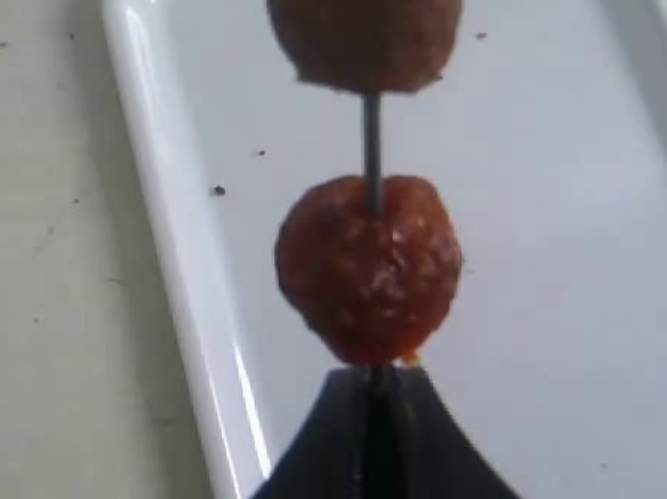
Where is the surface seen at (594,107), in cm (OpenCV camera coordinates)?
(9.3, -5.1, 25.9)

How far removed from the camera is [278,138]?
0.246 m

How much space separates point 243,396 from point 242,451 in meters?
0.016

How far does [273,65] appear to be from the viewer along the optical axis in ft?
0.827

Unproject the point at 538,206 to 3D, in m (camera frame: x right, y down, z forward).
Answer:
(0.070, -0.015, 0.248)

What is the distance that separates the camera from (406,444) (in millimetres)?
91

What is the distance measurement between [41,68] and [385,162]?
0.385 ft

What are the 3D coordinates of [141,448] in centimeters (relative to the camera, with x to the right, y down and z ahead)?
(-5.5, 5.8, 22.0)

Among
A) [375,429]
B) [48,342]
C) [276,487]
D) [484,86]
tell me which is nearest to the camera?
[276,487]

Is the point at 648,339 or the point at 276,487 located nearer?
the point at 276,487

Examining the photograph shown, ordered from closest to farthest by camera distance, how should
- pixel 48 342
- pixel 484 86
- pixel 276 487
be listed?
pixel 276 487, pixel 48 342, pixel 484 86

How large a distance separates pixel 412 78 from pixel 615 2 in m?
0.222

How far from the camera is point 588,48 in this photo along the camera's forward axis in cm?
26.5

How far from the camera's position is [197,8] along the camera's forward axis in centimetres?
25.5

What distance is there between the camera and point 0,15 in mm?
250

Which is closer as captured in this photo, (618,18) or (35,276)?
(35,276)

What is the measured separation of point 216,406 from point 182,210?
2.41 inches

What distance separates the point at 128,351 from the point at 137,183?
0.175 feet

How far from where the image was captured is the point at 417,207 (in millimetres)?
94

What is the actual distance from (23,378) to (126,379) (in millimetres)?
29

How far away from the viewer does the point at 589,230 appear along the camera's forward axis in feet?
0.812

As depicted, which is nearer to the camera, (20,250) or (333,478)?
(333,478)

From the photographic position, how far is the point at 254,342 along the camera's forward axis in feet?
0.750
